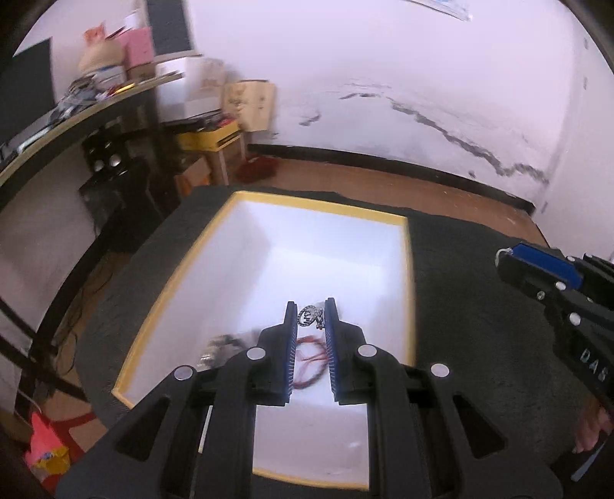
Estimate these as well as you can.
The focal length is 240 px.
The yellow box seen at (407, 268) further away than the small silver charm seen at (310, 317)? Answer yes or no.
=> No
Need depth of the spot at (405, 151) from the camera. I need it in m. Reply in plain English.
=> 1.426 metres from the camera.
The spot at (190, 210) farther than the spot at (332, 337) by in m? Reply in plain English.
=> Approximately 0.389 metres.
How far into the scene is the spot at (304, 279), counting from the camera in m? Reply in plain English.
=> That's 0.358 metres.
whats closer to the camera the spot at (402, 204) or the spot at (314, 253)
Reply in plain English.
=> the spot at (314, 253)
